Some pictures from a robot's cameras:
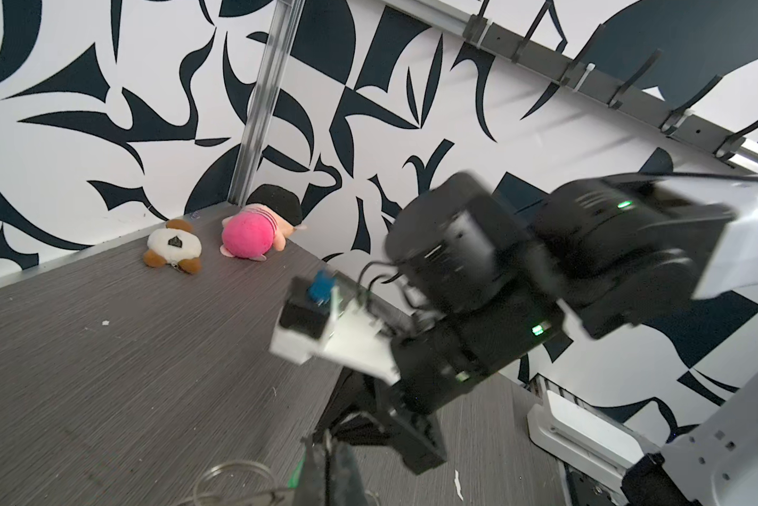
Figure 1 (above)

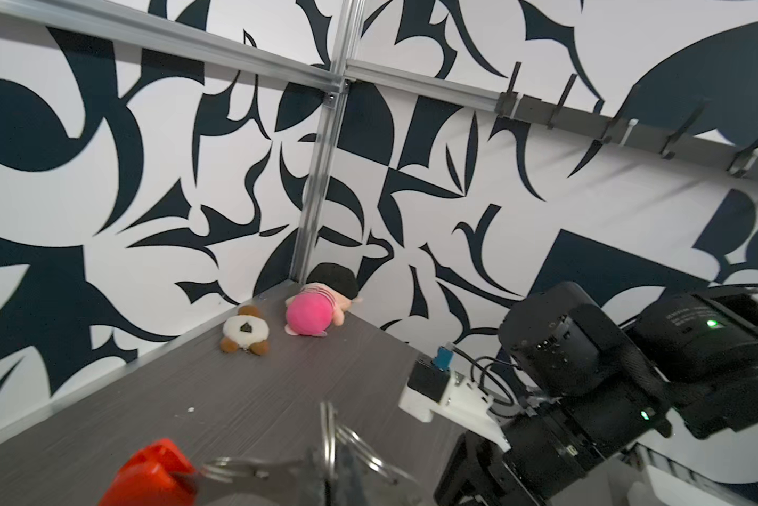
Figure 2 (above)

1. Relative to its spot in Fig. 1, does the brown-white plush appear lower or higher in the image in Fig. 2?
Lower
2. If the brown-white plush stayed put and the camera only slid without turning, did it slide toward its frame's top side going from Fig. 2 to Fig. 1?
No
